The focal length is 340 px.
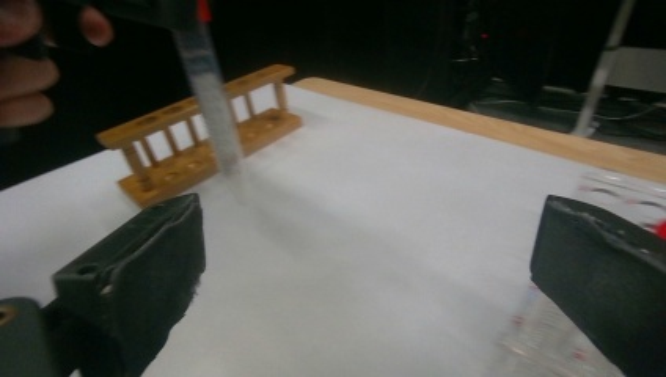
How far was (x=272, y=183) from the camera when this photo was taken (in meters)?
0.389

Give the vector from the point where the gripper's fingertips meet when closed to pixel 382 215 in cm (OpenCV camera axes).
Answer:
(3.9, 2.0, 21.2)

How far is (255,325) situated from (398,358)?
0.334 feet

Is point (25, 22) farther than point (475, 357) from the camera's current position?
No

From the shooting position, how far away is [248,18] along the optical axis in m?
1.328

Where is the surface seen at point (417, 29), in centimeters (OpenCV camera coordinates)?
(35.8, -67.3, 144.1)

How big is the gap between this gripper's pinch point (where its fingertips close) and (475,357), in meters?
0.160

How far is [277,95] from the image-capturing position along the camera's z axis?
1.539ft

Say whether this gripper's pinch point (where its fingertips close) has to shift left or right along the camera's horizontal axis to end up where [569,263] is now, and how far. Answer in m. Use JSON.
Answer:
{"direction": "right", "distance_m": 0.044}

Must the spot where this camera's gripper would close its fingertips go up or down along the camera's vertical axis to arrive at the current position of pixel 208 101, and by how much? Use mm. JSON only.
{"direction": "up", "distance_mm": 53}

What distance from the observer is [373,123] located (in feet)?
1.575

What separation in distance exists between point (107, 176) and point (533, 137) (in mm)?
555

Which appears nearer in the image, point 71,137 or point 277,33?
point 71,137

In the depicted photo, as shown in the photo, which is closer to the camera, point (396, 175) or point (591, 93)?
point (396, 175)

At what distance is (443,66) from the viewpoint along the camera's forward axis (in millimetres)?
1514

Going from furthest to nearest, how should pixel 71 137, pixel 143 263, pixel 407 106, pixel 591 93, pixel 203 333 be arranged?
1. pixel 591 93
2. pixel 71 137
3. pixel 407 106
4. pixel 203 333
5. pixel 143 263

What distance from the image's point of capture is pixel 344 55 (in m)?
1.660

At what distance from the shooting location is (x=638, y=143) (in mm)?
1413

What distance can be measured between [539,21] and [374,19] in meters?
0.699

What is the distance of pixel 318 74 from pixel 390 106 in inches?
47.12

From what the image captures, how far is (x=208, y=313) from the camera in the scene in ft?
0.843

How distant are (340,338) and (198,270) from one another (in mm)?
172

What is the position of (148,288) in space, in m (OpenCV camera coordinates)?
(-0.035, 0.019, 0.065)

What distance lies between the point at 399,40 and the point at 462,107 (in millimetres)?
560

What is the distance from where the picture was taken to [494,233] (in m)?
0.291

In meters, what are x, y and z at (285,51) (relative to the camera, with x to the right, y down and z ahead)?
(-0.209, -0.605, 1.507)

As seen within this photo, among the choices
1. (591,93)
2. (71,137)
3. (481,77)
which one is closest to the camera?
(71,137)
